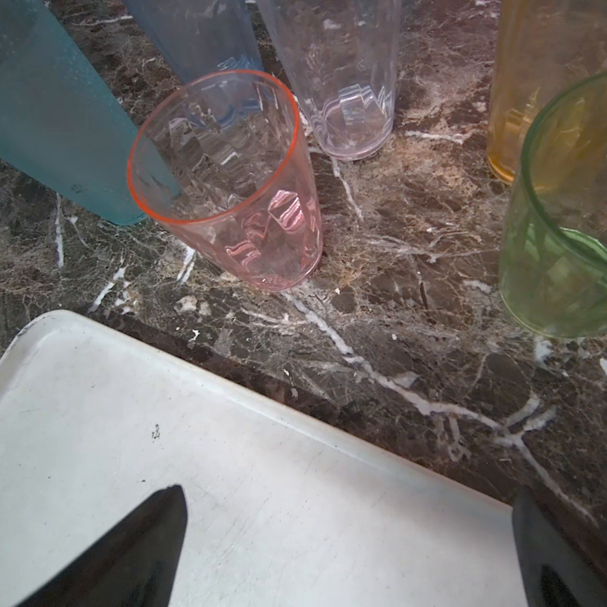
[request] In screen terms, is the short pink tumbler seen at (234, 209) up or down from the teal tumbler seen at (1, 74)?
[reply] down
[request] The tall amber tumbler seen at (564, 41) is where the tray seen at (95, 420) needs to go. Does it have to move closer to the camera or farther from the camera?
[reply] closer
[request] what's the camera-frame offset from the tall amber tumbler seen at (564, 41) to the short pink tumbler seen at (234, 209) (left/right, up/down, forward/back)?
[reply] left by 13.3 cm, down by 6.4 cm, back by 0.0 cm
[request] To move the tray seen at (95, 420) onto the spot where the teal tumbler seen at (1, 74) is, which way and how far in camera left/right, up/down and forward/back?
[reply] left by 0.6 cm, up by 17.1 cm, back by 5.3 cm
